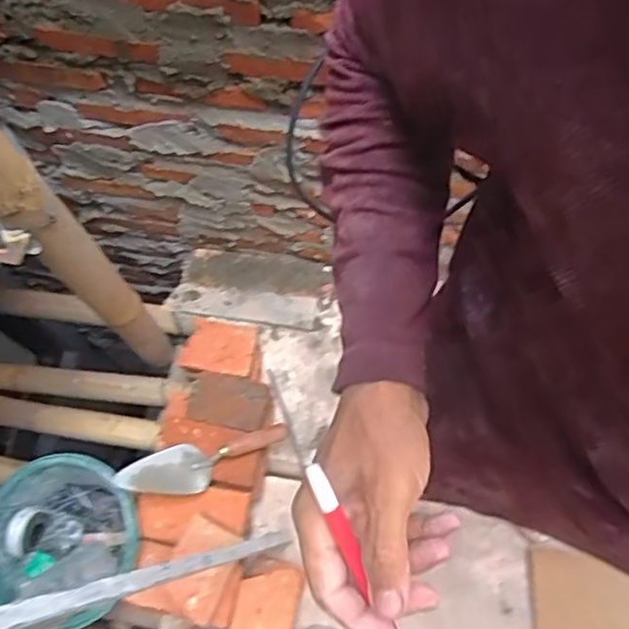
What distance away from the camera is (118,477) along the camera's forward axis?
109.8 centimetres

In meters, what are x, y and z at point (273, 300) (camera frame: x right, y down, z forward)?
(-0.085, -0.030, 1.364)

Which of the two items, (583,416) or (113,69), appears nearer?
(583,416)

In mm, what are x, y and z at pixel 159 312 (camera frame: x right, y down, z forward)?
(-329, -6, 1384)

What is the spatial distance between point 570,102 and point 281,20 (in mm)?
621

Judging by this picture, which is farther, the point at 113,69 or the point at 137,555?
the point at 137,555

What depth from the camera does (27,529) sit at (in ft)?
3.774

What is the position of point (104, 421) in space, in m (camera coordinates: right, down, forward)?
(-0.422, 0.214, 1.320)

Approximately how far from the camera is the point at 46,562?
43.00 inches

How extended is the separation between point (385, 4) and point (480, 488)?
33.2 centimetres

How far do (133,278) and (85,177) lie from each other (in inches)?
20.48

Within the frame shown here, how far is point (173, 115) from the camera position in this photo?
96.2 centimetres

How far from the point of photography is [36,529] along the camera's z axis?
1.162 meters

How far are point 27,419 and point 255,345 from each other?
0.497 meters

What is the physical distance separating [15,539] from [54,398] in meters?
0.308

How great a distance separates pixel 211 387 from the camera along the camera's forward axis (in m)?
1.240

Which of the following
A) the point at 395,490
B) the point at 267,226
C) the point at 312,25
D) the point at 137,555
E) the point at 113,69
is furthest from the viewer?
the point at 267,226

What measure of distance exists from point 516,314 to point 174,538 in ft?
3.087

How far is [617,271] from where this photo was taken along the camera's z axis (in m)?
0.233

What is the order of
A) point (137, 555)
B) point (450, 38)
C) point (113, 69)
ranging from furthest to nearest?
point (137, 555)
point (113, 69)
point (450, 38)

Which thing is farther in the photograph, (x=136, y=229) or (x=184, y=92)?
(x=136, y=229)

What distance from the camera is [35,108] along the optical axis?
984mm

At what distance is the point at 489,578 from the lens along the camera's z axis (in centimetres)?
121.5
